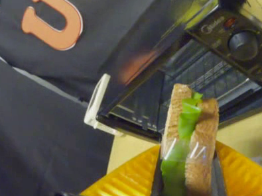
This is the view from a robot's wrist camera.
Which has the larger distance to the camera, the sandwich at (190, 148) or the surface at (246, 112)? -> My answer is the surface at (246, 112).
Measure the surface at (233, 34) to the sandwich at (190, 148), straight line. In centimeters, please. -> I'd say 16.2 centimeters.
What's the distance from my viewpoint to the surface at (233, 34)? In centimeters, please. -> It's roughly 20.5 centimeters from the lens.
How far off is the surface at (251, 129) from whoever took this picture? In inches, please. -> About 12.6 inches from the camera.
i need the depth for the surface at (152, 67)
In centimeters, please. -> Approximately 28.3 centimeters.
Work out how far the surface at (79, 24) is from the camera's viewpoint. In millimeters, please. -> Looks like 795 millimeters.
